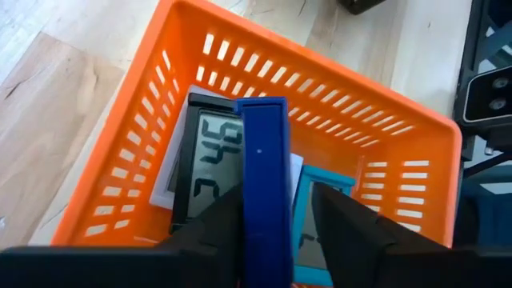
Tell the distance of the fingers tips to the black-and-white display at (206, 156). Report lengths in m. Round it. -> Roughly 0.04 m
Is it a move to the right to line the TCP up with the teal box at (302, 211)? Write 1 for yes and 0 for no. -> 1
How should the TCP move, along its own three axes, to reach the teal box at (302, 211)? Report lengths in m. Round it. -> 0.01 m to the right, 0.02 m down, 0.02 m forward
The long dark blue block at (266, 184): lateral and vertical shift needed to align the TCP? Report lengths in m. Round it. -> 0.01 m to the left, 0.02 m up
